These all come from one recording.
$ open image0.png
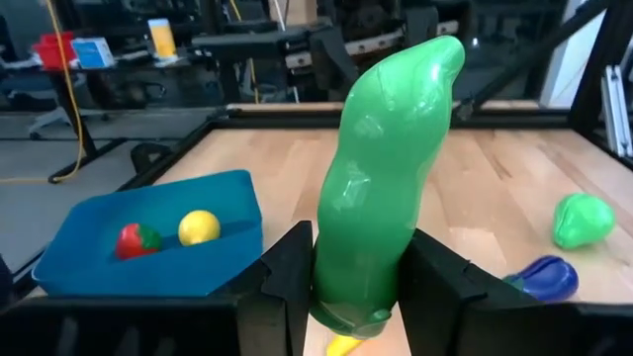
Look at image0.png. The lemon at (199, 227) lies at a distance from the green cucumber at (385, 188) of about 12 inches.
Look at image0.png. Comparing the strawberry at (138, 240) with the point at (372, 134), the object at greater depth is the strawberry at (138, 240).
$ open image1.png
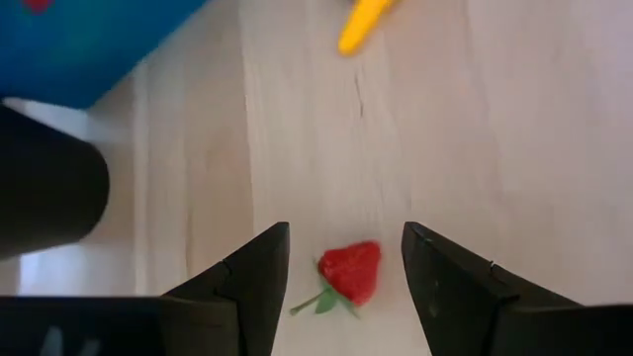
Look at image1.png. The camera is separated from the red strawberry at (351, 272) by 7 inches.
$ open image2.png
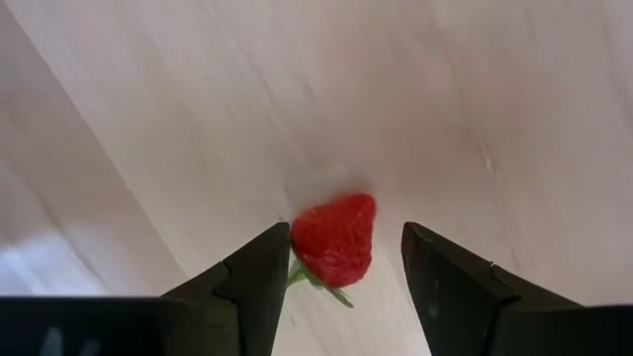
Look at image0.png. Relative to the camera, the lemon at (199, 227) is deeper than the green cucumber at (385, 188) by 10 inches.
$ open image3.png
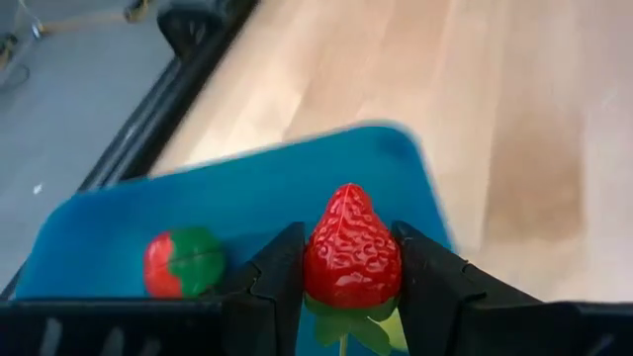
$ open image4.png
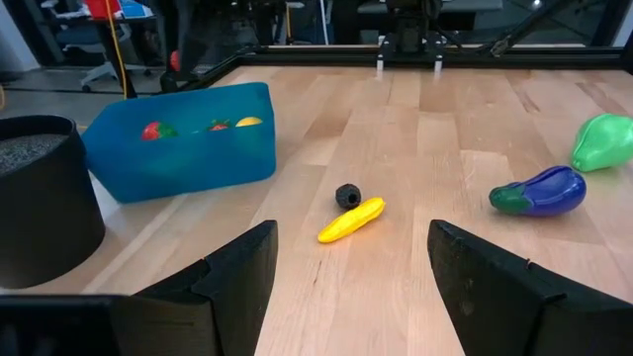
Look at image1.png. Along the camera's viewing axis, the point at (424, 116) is 7 inches out.
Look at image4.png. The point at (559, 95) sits 18 inches from the camera.
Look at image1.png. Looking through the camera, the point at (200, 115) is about 9 inches away.
